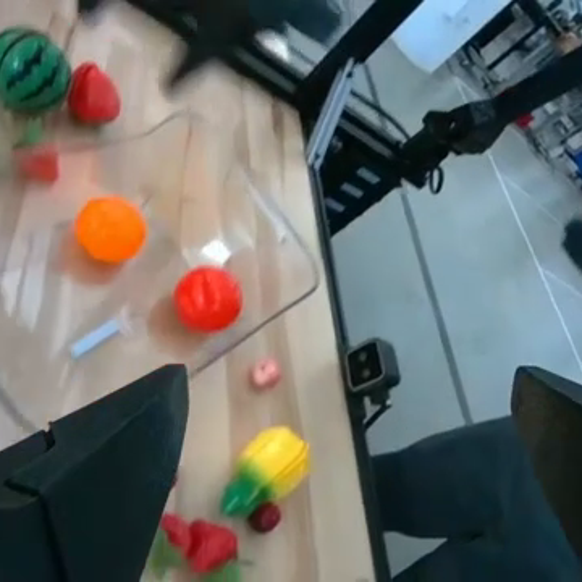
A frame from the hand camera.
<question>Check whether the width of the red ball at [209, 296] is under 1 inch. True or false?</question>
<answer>false</answer>
